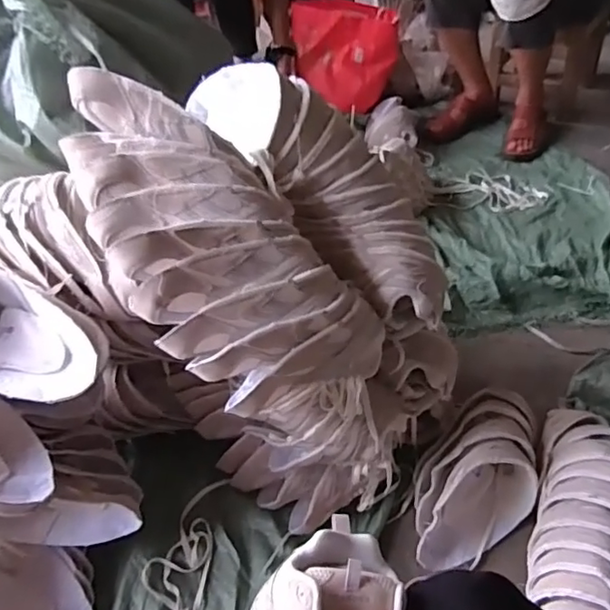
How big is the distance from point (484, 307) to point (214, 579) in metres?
0.788

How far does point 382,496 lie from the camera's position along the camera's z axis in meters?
0.915

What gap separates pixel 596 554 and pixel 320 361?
1.471 feet

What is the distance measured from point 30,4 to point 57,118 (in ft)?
0.618

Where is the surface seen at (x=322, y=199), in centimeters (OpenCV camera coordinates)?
(2.8, -13.5, 80.1)

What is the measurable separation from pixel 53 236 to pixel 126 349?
20.6cm

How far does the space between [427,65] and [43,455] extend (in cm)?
169.0

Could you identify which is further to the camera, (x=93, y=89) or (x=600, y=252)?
(x=600, y=252)

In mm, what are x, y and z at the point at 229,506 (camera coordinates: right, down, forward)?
(-129, 352, 964)

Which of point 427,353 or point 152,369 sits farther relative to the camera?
point 152,369

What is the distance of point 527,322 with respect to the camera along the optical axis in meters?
1.209

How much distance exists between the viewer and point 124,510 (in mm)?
869

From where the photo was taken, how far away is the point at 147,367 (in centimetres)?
104.2

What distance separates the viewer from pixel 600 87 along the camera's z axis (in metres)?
2.074

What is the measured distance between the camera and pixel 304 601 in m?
0.410

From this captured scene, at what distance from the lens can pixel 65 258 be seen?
2.756 feet

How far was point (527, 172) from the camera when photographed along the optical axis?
5.395 ft

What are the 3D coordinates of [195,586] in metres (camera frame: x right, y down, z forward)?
(-0.176, 0.456, 0.880)

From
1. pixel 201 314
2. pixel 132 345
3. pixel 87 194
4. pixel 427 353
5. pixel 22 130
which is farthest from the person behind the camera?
pixel 22 130

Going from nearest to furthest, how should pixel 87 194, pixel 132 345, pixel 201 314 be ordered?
pixel 201 314 < pixel 87 194 < pixel 132 345

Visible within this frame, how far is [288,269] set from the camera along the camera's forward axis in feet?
2.285

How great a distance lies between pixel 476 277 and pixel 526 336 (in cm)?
17.4

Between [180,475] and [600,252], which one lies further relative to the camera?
[600,252]
